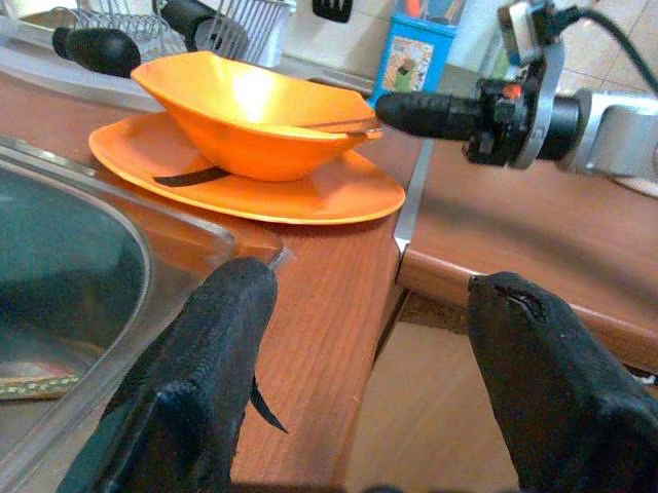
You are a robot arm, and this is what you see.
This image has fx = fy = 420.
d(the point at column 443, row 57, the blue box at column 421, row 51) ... 3.4 cm
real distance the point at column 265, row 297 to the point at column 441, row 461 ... 44.4 cm
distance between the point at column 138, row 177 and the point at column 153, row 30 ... 39.3 cm
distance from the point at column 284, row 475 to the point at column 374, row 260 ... 15.8 cm
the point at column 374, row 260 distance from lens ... 27.9 cm
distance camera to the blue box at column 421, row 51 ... 60.1 cm
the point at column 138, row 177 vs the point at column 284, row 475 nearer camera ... the point at column 284, row 475
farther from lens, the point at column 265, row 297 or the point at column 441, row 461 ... the point at column 441, row 461
